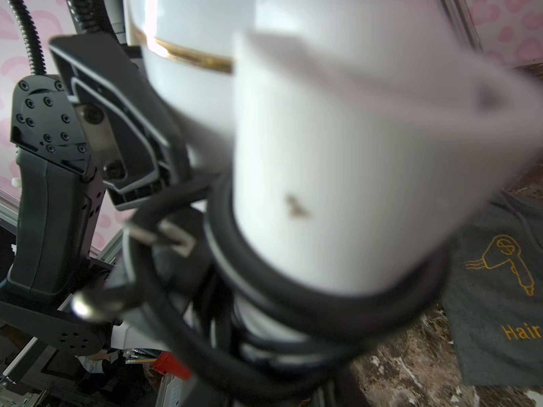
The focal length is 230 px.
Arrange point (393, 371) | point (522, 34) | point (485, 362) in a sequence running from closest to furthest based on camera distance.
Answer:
1. point (485, 362)
2. point (393, 371)
3. point (522, 34)

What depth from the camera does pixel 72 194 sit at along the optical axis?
20.4 cm

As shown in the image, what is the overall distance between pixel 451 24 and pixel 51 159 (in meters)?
0.813

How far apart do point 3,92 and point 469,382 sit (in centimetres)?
88.6

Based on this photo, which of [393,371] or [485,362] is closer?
[485,362]

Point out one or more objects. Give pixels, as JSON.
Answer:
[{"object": "black cord", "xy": [265, 282]}]

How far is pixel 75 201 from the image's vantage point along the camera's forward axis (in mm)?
209

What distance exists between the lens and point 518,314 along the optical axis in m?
0.243

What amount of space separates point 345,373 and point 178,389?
839 mm

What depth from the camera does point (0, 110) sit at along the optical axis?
1.500 feet

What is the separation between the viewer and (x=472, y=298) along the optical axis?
11.18 inches

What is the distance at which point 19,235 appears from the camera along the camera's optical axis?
0.224 m

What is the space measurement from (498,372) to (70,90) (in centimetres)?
43.4

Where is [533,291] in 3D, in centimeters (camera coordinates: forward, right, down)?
(24.0, 27.6, 8.7)

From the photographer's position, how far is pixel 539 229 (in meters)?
0.238

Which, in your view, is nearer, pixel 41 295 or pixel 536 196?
pixel 41 295

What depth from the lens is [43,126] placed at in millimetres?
171

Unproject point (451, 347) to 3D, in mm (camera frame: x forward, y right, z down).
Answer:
(305, 241, 180)
